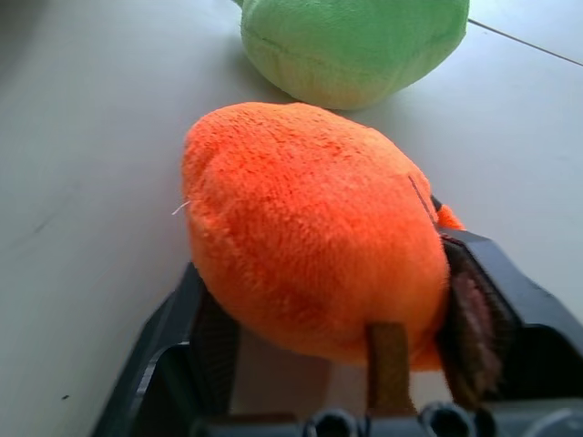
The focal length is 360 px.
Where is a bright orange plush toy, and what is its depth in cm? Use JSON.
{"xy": [314, 228], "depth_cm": 6.4}
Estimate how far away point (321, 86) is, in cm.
12.8
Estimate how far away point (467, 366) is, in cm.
6.8
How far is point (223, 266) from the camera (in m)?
0.07
